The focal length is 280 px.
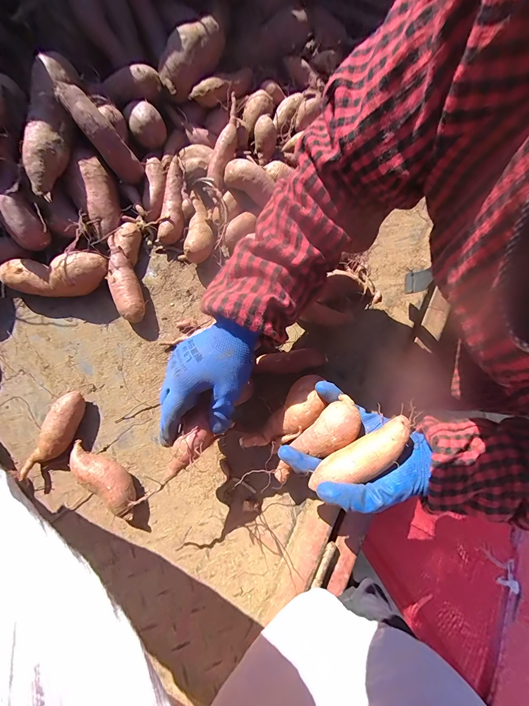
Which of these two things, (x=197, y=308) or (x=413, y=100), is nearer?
(x=413, y=100)

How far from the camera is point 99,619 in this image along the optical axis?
10.7cm

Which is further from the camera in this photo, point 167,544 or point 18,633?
point 167,544

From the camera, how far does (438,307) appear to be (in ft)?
1.616

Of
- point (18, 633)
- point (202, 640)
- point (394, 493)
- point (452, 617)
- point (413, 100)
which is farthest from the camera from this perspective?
point (452, 617)

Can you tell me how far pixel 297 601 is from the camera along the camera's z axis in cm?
34.1

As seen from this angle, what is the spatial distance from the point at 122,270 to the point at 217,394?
268 mm

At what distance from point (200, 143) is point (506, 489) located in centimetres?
62.0

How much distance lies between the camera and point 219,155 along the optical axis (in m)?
0.440

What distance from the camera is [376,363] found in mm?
448

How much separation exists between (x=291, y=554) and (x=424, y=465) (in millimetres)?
216

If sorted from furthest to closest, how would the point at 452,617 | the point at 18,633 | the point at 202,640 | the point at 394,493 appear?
the point at 452,617, the point at 202,640, the point at 394,493, the point at 18,633

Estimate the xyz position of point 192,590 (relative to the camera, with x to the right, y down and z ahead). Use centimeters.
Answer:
(-9.2, 30.4, 36.5)

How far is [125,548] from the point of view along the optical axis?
378 millimetres

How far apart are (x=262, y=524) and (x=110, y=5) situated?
791 mm

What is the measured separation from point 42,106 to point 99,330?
0.312 m

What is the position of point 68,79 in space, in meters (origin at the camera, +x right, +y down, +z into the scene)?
(-0.277, -0.388, 0.404)

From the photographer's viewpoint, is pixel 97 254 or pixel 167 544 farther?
pixel 97 254

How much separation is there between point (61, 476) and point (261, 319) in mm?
363

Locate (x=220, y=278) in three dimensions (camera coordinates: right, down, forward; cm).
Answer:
(-4.8, -8.2, 31.5)

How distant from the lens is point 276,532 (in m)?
0.382

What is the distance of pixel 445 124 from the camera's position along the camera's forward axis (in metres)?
0.185

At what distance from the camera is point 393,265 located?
0.483 meters
